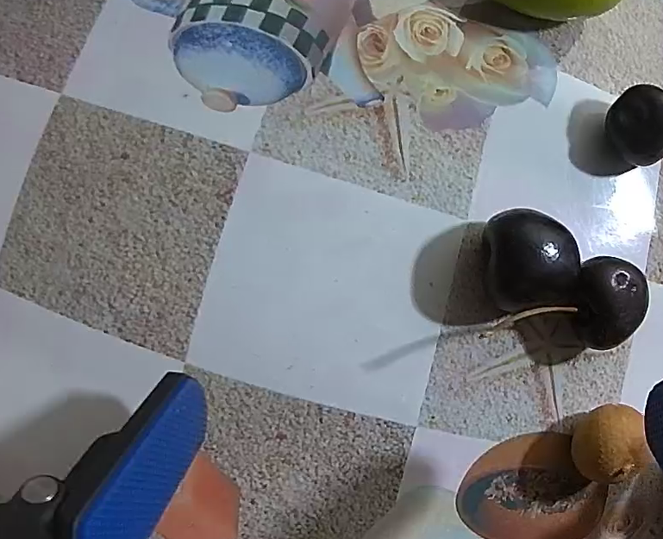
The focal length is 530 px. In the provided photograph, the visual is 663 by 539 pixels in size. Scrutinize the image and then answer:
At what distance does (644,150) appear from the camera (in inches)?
5.64

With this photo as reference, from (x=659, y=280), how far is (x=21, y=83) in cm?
22.5

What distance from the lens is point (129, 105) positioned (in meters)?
0.15

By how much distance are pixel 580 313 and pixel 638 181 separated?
0.06 m

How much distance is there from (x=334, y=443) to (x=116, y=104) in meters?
0.12

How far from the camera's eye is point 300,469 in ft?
0.47

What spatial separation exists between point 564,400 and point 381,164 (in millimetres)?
92

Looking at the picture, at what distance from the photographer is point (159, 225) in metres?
0.14

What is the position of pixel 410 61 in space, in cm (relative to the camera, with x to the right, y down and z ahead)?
(2.4, -6.5, 15.4)

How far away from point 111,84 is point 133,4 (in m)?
0.03

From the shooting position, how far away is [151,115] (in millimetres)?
148

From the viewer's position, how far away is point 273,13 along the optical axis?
0.15 m

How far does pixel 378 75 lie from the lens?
154 millimetres

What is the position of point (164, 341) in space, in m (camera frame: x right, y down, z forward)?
(-0.047, 0.020, 0.142)

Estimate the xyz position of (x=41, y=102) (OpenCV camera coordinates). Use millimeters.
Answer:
(-95, -50, 145)

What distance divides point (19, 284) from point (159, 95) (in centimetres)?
7.1

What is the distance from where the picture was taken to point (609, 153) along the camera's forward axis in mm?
158

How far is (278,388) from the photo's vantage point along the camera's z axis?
14.4 centimetres
